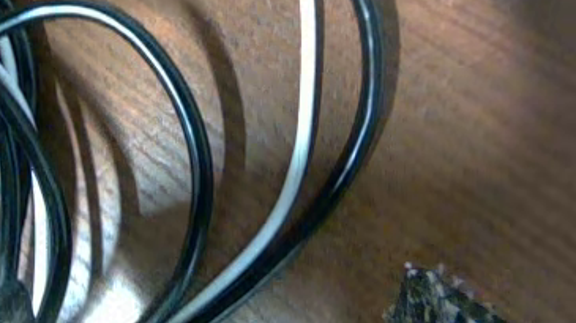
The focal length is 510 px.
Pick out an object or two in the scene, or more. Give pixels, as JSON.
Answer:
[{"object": "white cable", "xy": [302, 103]}]

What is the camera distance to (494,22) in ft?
0.37

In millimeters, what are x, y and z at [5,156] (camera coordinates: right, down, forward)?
(-65, -1, 109)

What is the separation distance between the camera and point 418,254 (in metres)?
0.11

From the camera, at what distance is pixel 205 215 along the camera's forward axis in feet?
0.36

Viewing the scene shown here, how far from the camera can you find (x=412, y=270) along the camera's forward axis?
106 mm

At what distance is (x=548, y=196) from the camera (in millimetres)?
112

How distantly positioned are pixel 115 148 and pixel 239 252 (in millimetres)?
37

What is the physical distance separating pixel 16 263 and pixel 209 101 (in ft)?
0.19

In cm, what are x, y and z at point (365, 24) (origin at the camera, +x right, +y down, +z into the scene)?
(1.6, -2.8, 10.9)

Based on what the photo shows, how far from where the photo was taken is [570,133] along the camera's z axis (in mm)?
112

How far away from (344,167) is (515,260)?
0.127 feet

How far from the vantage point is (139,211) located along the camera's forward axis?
116 millimetres

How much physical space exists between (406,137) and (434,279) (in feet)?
0.11

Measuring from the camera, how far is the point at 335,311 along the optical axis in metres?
0.11
